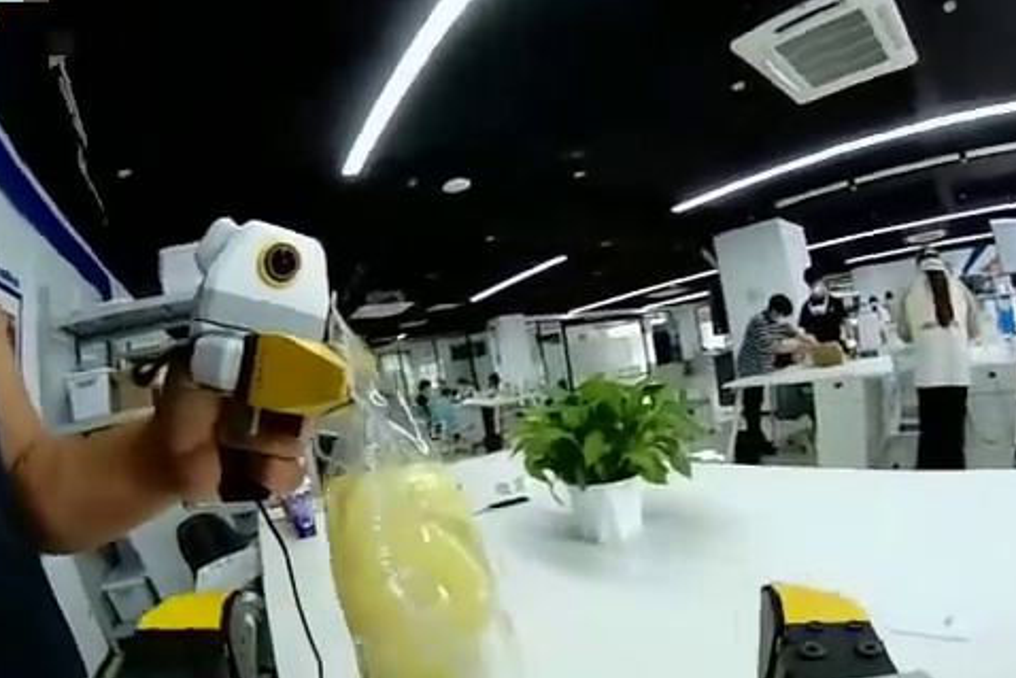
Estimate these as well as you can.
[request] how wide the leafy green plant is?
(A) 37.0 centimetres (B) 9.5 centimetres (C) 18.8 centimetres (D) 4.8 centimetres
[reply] C
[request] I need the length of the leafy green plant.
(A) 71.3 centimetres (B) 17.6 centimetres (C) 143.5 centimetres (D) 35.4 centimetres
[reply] D
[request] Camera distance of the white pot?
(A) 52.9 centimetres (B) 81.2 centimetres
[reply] B
